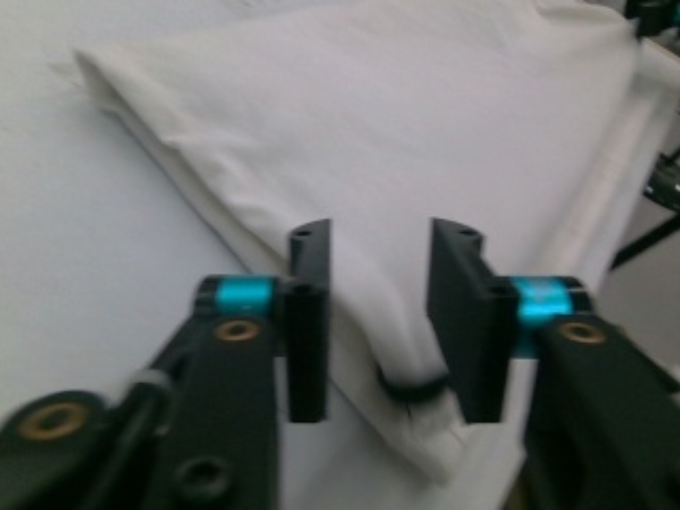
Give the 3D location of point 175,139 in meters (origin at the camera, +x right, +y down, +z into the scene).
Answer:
(-0.062, -0.044, 0.174)

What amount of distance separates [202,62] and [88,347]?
141 millimetres

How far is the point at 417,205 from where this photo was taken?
206 mm

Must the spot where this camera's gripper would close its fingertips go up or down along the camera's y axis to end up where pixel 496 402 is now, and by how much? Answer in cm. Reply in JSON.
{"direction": "down", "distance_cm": 1.9}

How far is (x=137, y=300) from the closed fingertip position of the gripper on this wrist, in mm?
77

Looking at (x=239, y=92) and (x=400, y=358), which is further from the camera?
(x=239, y=92)

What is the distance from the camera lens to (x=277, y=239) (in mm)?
166

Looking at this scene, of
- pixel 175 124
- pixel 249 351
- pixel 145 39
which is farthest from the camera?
pixel 145 39

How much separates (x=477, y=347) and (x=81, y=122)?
7.03 inches

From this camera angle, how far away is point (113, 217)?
0.16 metres

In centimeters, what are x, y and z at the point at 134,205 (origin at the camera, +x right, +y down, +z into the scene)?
(-7.6, -1.8, 17.0)

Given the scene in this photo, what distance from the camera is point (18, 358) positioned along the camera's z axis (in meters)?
0.13

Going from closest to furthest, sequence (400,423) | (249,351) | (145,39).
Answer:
(249,351) < (400,423) < (145,39)

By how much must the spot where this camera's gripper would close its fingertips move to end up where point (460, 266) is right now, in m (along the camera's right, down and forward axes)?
(0.014, -0.005, -0.024)

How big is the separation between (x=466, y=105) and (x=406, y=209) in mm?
106

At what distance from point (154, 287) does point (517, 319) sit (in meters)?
0.11

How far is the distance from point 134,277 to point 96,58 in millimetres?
97

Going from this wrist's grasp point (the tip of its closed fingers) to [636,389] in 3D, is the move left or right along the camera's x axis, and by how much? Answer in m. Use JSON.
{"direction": "right", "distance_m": 0.029}

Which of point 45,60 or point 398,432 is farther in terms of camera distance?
point 45,60

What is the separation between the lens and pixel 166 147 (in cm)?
18.2

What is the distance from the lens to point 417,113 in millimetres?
248

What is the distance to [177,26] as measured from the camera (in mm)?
247

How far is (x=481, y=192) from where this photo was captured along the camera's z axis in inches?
8.87

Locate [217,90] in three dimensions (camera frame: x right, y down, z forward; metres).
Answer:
(-0.054, -0.073, 0.205)

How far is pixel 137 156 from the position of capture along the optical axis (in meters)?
0.18

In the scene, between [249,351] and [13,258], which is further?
[13,258]
